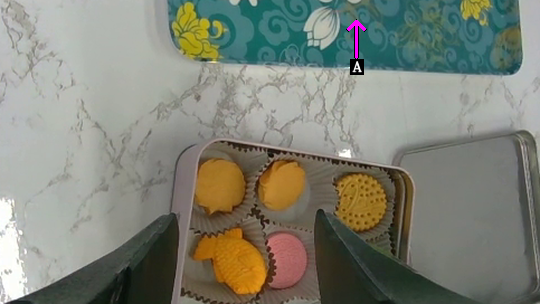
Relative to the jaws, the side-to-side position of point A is 100 millimetres to the right.
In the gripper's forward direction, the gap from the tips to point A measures 275 millimetres.
